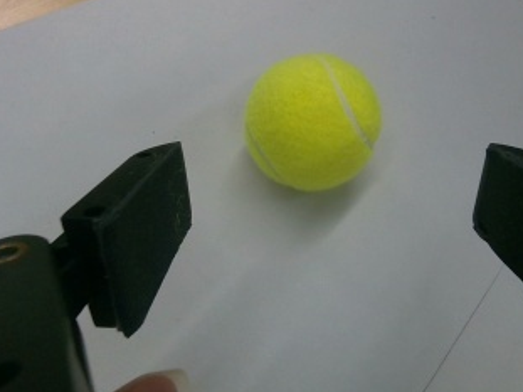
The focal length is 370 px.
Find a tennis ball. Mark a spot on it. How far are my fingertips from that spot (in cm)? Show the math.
Where the fingertips would meet: at (325, 179), depth ~ 10.8 cm
Tennis ball: at (313, 111), depth ~ 15.5 cm
Forward = object depth - fingertip depth = 15.5 - 10.8 = 4.7 cm
Right of the fingertips ~ -0.3 cm
Down from the fingertips ~ -3.1 cm
Straight-line distance = sqrt(forward**2 + right**2 + down**2) = sqrt(4.7**2 + (-0.3)**2 + (-3.1)**2) = 5.6 cm
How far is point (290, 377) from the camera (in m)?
0.157
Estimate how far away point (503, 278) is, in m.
0.201
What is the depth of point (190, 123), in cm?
20.7
